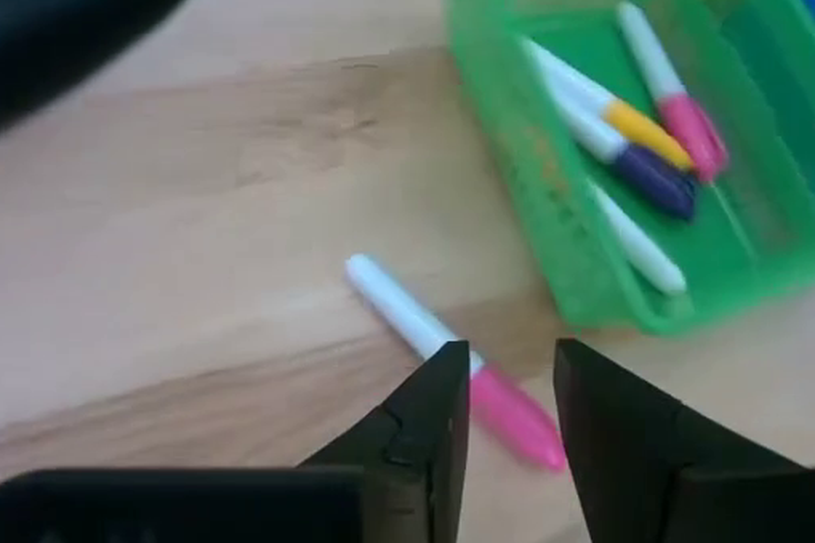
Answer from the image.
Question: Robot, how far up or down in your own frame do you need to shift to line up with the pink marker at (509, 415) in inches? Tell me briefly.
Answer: 1.4 inches down relative to the gripper axis.

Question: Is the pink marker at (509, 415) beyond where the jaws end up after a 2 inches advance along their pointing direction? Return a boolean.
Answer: False

